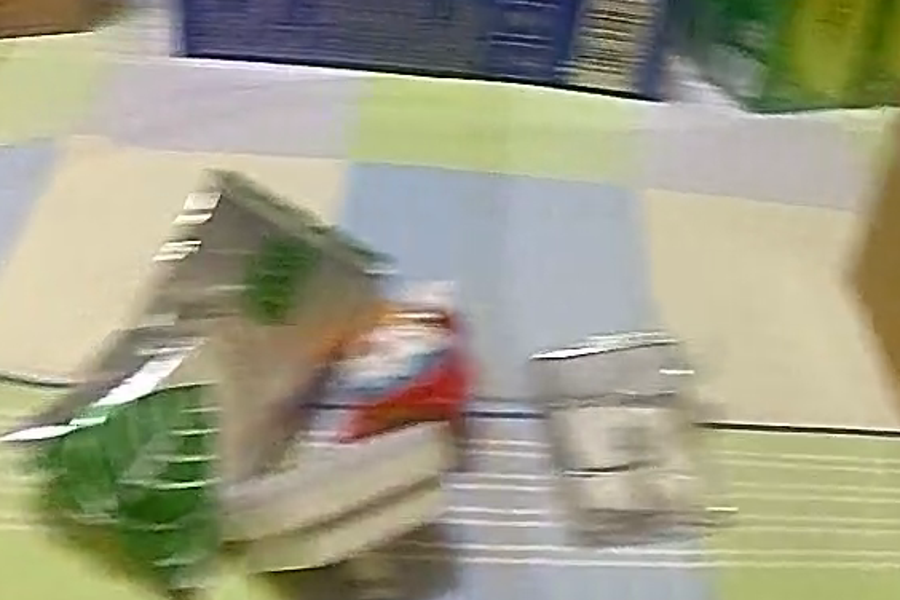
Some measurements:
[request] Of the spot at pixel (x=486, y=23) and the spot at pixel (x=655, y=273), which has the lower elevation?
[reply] spot at pixel (x=655, y=273)
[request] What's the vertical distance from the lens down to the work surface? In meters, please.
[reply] 0.316
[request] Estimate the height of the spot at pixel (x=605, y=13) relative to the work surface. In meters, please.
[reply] 0.054
